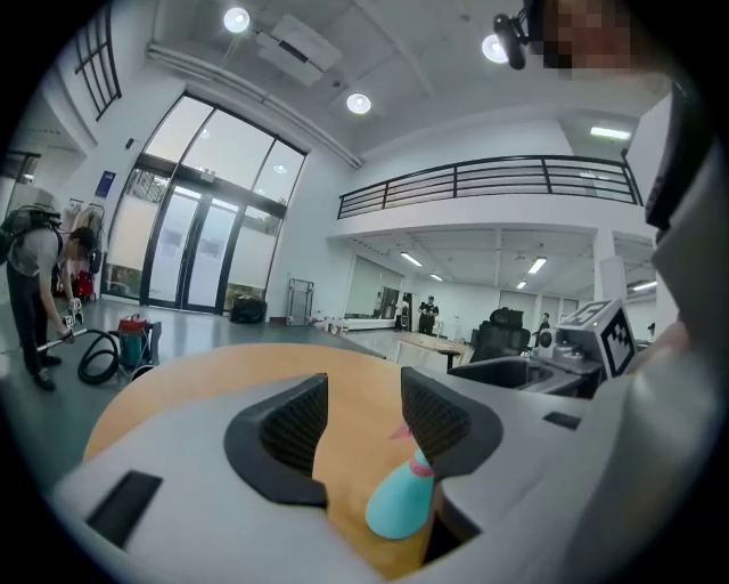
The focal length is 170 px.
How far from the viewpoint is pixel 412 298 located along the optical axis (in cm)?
691.6

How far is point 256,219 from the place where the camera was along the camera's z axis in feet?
9.991

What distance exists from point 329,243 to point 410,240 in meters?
1.955

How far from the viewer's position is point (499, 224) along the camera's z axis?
5.887 ft

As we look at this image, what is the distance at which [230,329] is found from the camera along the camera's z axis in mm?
2279

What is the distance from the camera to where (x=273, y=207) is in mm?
3225

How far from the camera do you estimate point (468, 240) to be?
9.503 ft

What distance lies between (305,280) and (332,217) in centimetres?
169.3

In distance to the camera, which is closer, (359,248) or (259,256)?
(259,256)

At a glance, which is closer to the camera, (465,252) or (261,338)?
(261,338)

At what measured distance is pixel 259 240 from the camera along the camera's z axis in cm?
317.2

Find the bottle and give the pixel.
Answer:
[399, 504]

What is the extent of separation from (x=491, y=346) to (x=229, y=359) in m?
1.726

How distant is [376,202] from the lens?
339.0 centimetres

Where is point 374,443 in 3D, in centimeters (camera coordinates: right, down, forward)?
(1.6, 30.6, 27.4)

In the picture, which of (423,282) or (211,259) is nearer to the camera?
(211,259)

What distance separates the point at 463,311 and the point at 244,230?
22.594ft

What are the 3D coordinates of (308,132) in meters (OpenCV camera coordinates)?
(-1.341, -3.622, 3.043)
